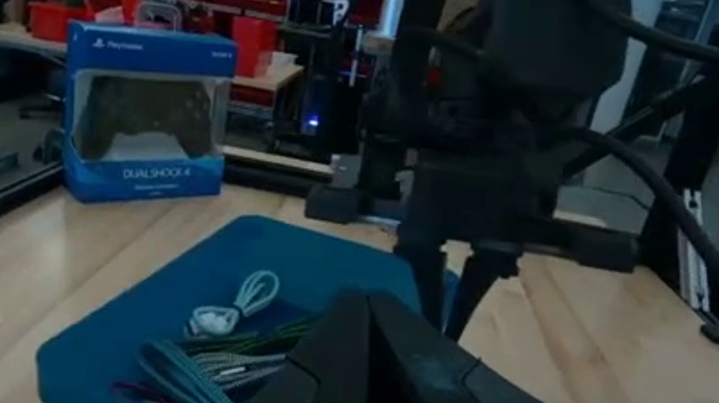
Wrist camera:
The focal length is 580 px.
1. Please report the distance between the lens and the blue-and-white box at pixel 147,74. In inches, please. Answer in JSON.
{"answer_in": 24.1}
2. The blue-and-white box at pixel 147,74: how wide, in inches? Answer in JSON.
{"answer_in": 6.9}
